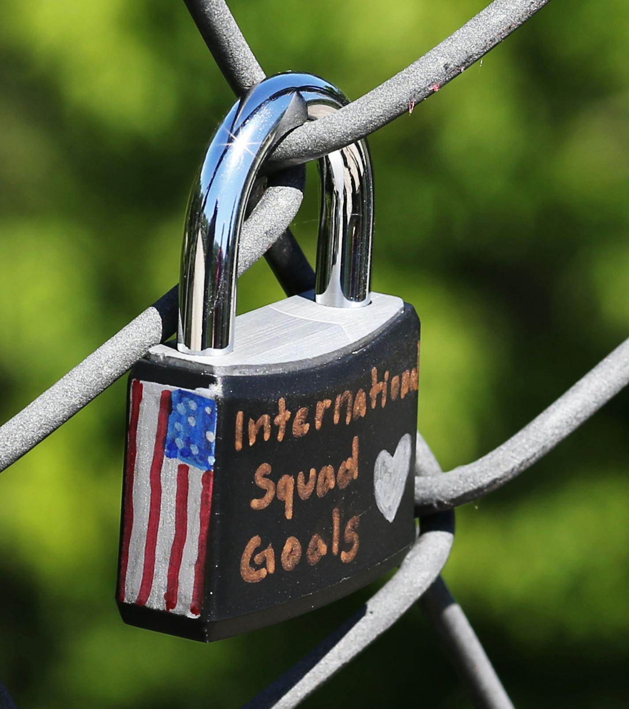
[INFO] the padlock at (270, 410)_width: 4.1 centimeters.
[INFO] grip width for the black padlock body at (282, 500): 4.8 centimeters.
[INFO] the padlock at (270, 410) max extent: 7.9 centimeters.
[INFO] Distance (the padlock at (270, 410), the black padlock body at (282, 500)): 1.5 centimeters.
